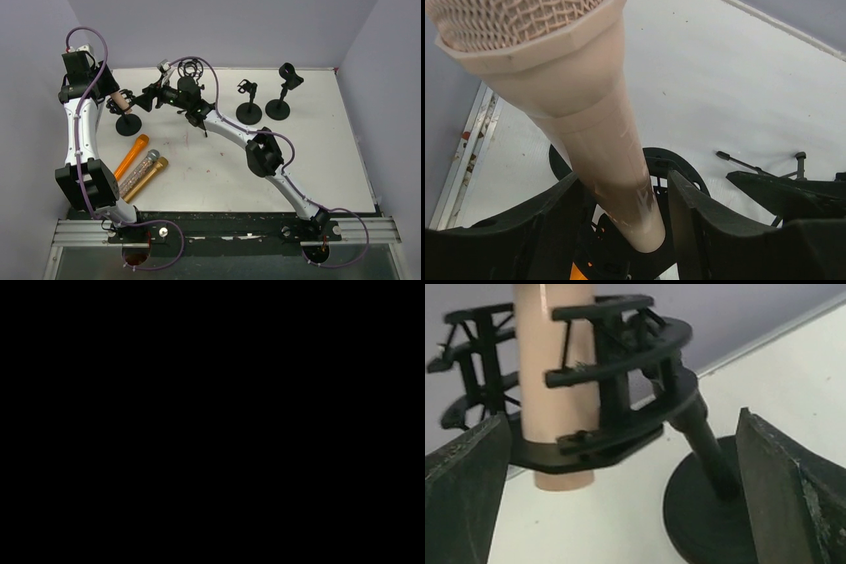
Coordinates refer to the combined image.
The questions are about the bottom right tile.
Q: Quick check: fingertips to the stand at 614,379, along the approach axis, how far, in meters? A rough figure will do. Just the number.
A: 0.02
